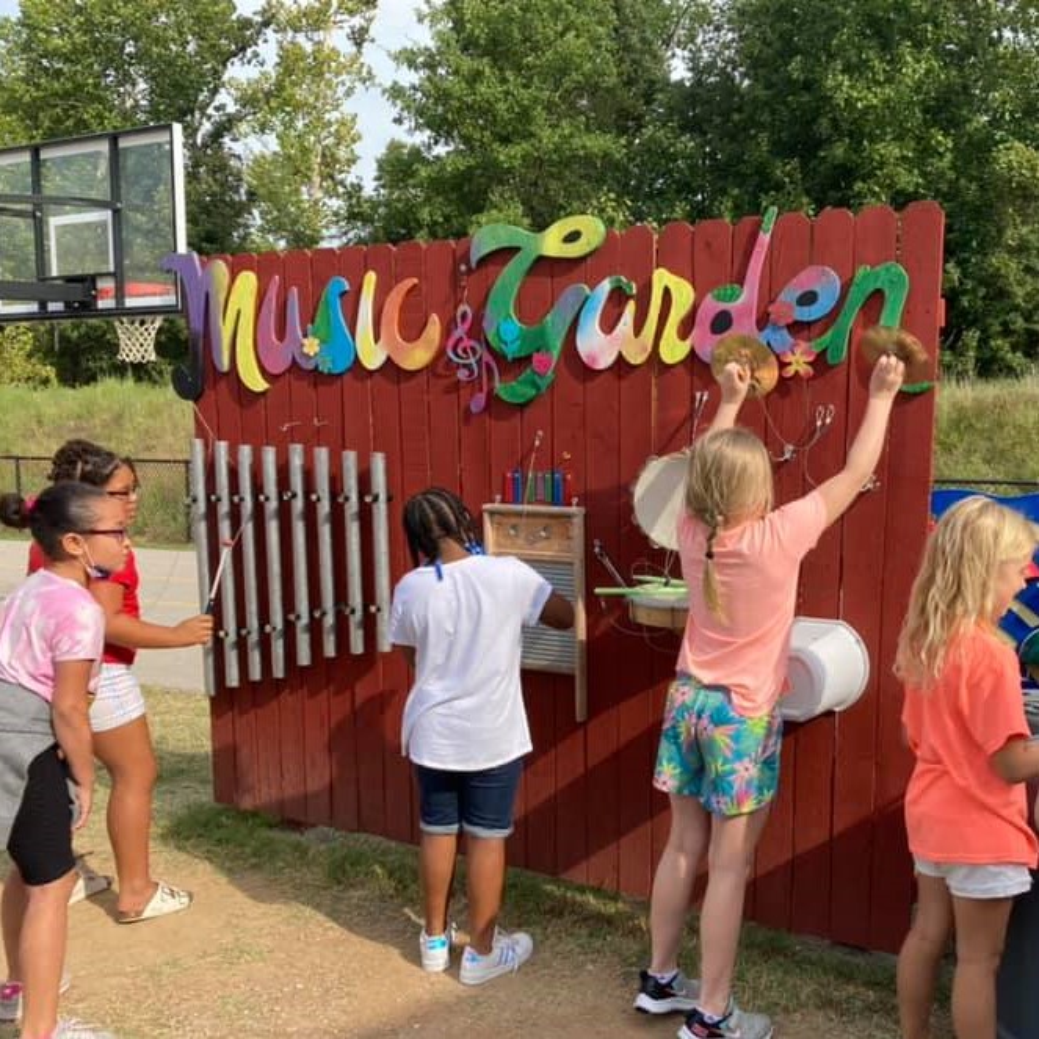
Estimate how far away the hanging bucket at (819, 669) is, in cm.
348.8
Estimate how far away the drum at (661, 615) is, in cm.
369.1
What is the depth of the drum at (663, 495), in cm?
389.6
